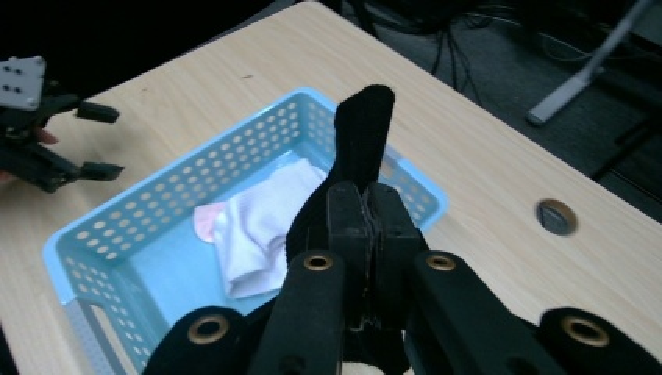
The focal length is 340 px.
Query: Find the depth of the basket at (100, 235).
Result: 31.3 cm.
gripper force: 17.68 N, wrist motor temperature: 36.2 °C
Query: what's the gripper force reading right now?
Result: 17.68 N
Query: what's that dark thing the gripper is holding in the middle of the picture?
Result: a black sock
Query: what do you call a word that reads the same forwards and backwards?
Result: a palindrome
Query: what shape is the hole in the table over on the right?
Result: it's round.
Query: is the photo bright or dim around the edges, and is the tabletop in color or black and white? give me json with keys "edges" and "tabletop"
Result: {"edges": "dim", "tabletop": "color"}
Query: Find the depth of point (327, 324).
Result: About 5.5 cm from the camera.
Query: Distance of point (46, 328) from the lens?
Result: 32.2 cm or so.
